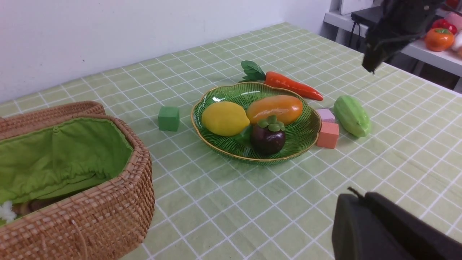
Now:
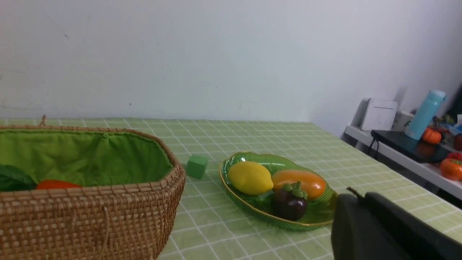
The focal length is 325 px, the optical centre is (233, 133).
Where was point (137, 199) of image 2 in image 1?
[102, 201]
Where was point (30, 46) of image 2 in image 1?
out of view
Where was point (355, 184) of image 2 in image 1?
[336, 89]
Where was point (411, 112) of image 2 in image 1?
out of view
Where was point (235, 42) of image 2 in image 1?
out of view
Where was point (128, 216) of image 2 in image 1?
[100, 217]
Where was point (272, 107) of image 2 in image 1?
[239, 18]
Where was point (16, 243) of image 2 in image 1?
out of view
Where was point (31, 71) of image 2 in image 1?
out of view
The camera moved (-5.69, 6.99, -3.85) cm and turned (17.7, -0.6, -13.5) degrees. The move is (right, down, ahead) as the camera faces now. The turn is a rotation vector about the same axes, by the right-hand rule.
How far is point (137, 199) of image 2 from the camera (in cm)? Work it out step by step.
In image 1: (102, 201)
Lens distortion: small
Without the rotation = (102, 201) rotated by (-17.7, 0.6, 13.5) degrees = (66, 278)
Shift in y = 278 - 199 = 79 px
Pixels from centre = 278 - 133 = 145 px
Depth = (focal length * move down - pixels from centre * move ahead) / shift = (325 * 6.99 - 145 * (-3.85)) / 79 = (2271.75 - (-558.25)) / 79 = 2830 / 79 = 35.8 cm
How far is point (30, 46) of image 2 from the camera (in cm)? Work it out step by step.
In image 1: out of view, so can't triangulate
Estimated depth ~ 64.7 cm
